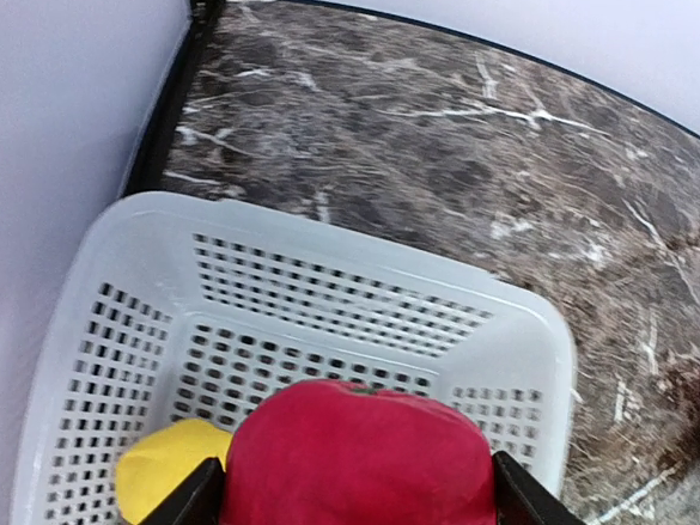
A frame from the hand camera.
**Question:** Work out how far the spot at [640, 90] is from the camera's viewpoint. Answer in centimeters.
**Answer:** 44.9 centimeters, roughly.

**Question:** Work out how far the spot at [400, 401] is from the camera's viewpoint. Answer in centimeters.
**Answer:** 8.7 centimeters, roughly.

**Question:** Work out how far the spot at [65, 511] is from the camera's viewpoint. Answer in centimeters.
**Answer:** 15.6 centimeters, roughly.

**Question:** Work out how far the spot at [495, 212] is from the camera's viewpoint. Answer in centimeters.
**Answer:** 34.2 centimeters, roughly.

**Question:** Work out how far the spot at [285, 205] is from the camera's viewpoint. Answer in centimeters.
**Answer:** 30.9 centimeters, roughly.

**Question:** Work out how far the spot at [643, 115] is from the camera's viewpoint. Answer in centimeters.
**Answer:** 44.0 centimeters, roughly.

